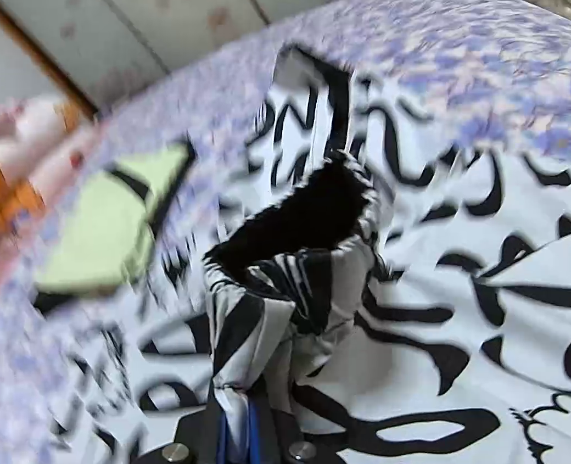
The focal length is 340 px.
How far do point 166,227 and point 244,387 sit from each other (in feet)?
1.20

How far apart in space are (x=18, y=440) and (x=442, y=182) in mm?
551

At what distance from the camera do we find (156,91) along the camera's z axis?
4.117 ft

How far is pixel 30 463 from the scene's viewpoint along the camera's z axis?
0.23m

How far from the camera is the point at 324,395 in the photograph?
18.6 centimetres

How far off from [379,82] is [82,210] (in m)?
0.54

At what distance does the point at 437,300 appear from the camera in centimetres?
20.7

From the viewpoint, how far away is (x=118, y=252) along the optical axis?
15.49 inches

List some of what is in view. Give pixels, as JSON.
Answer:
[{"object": "sleeve cuff", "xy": [288, 259]}]

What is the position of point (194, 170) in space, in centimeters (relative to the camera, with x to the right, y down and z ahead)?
(-13.9, -9.9, 50.8)

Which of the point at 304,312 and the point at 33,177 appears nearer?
the point at 304,312

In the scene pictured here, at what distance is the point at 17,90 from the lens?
151.9 centimetres

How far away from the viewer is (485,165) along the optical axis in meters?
0.24

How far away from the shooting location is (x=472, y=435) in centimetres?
13.6

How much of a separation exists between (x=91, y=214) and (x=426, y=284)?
20.83 inches

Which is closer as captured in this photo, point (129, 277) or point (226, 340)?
point (226, 340)

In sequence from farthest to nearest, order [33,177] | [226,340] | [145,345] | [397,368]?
1. [33,177]
2. [145,345]
3. [397,368]
4. [226,340]

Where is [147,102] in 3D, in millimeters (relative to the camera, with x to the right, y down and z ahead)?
(-508, -531, 1178)
